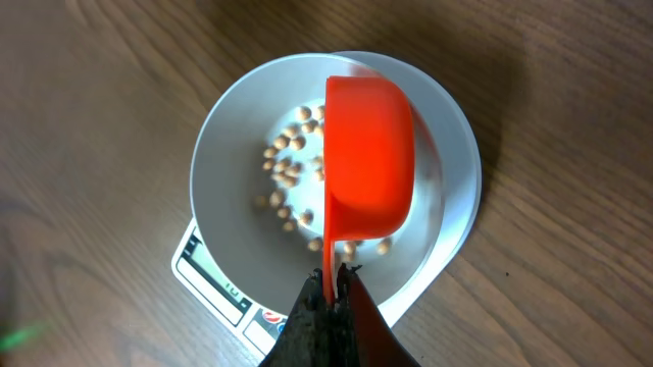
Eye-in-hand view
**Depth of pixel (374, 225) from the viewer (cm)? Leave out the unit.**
10.4

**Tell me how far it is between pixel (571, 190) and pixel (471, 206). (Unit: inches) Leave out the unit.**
2.7

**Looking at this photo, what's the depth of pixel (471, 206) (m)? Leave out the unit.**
0.168

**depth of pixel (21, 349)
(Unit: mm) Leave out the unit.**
343

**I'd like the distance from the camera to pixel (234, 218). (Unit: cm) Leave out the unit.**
18.1

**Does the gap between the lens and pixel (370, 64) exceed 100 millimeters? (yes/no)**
Yes

